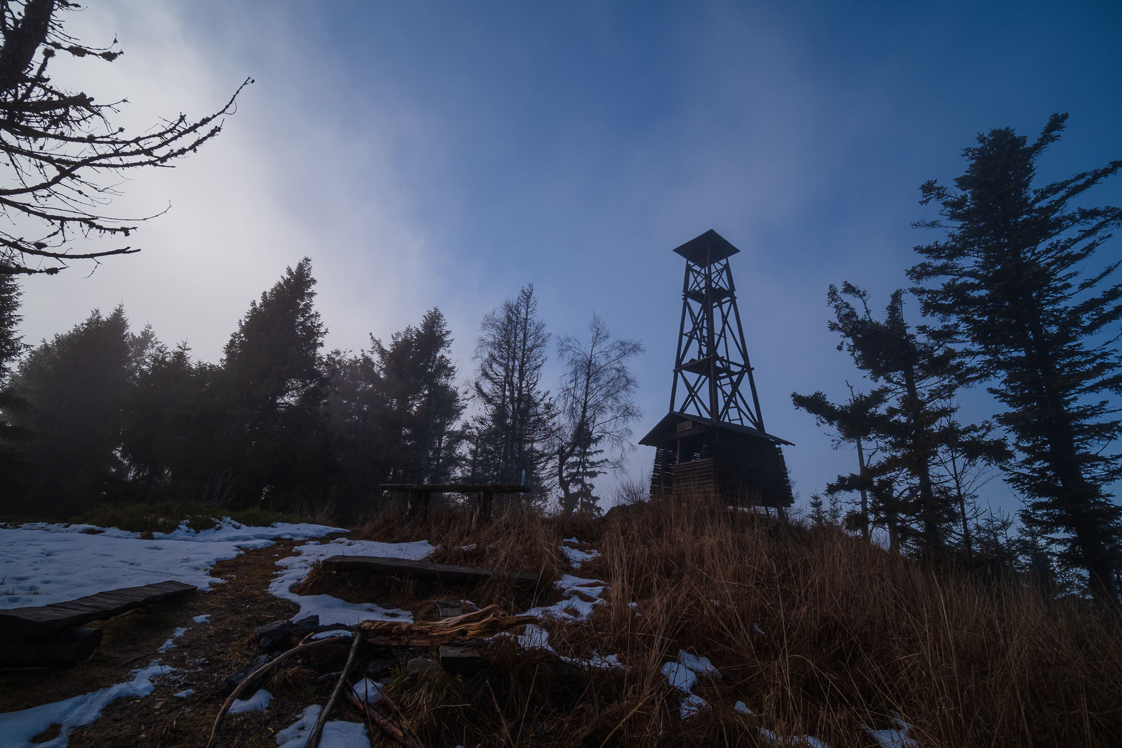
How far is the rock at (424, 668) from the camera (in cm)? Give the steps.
Edge pixels: (405, 672), (438, 664)
True size ≈ 20.2 cm
Size in the image = √((438 - 405)² + (672 - 664)²) = 34 px
Focal length ≈ 470 px
Distance from the camera = focal length · true size / size in the image = 470 · 20.2 / 34 = 279.2 cm
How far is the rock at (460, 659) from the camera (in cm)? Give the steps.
Edge pixels: (439, 658), (482, 658)
True size ≈ 24.1 cm
Size in the image = 482 - 439 = 43 px
Distance from the camera = focal length · true size / size in the image = 470 · 24.1 / 43 = 263.4 cm
